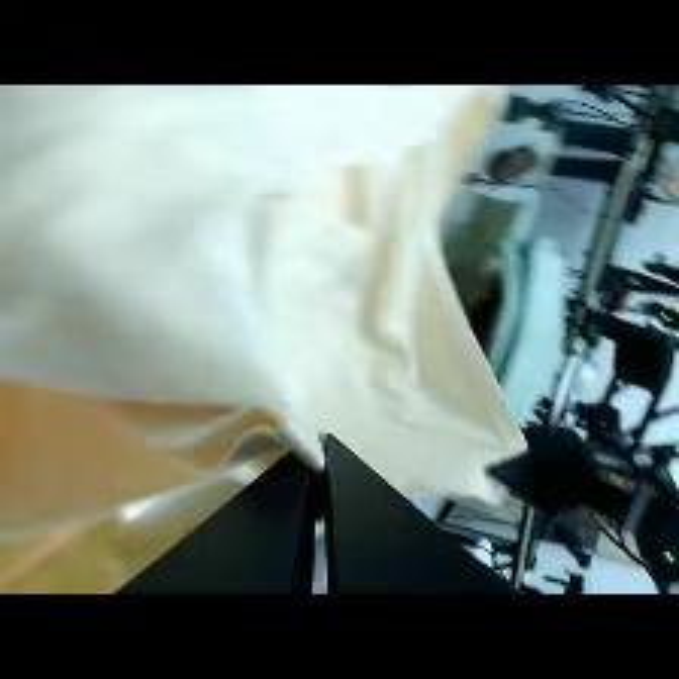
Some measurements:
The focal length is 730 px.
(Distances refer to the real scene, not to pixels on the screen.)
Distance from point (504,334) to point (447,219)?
The distance of point (447,219) from point (504,334) is about 7.7 inches.
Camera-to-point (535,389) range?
The range from the camera to point (535,389) is 40.8 inches.
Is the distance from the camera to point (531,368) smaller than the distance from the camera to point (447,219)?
No.
